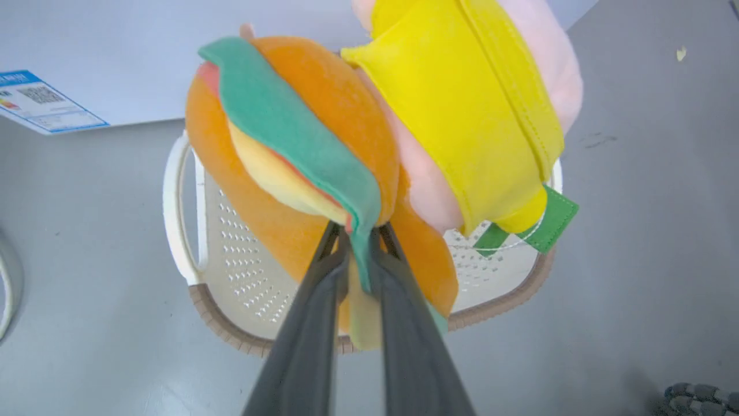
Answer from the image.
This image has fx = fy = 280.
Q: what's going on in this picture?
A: a dark two-fingered gripper is over a white basket on a grey floor, with an orange and green plush toy at its fingertips and a pink and yellow plush toy next to it.
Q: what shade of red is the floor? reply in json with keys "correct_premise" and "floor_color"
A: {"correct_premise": false, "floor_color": "grey"}
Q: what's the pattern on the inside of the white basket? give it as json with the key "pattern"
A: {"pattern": "rows of small holes"}
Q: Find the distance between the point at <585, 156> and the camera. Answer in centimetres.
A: 45.9 centimeters.
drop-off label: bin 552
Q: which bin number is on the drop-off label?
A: bin 552
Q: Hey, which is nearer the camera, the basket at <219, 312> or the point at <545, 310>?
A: The basket at <219, 312>.
